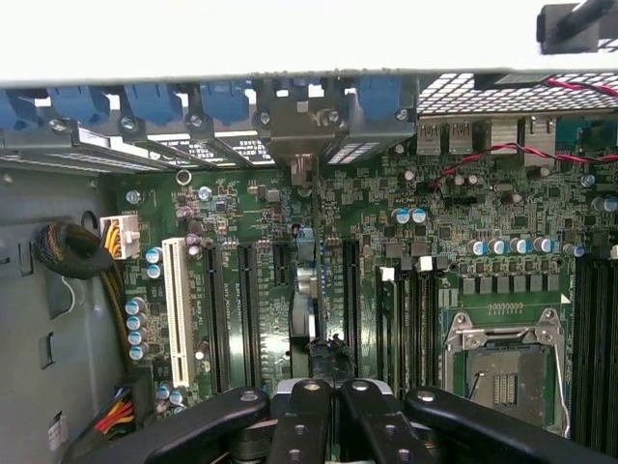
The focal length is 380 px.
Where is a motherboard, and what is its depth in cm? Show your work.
Pixel: (410, 258)
Opposite edges: (125, 261), (574, 281)
Size in the image = sqrt((574 - 125)^2 + (281 - 261)^2) = 449 px
Actual size: about 27.3 cm
Distance = focal length * actual size / size in the image = 380 * 27.3 / 449 = 23.1 cm
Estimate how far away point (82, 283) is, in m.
0.189
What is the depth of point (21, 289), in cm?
15.5
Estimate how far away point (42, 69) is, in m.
0.072
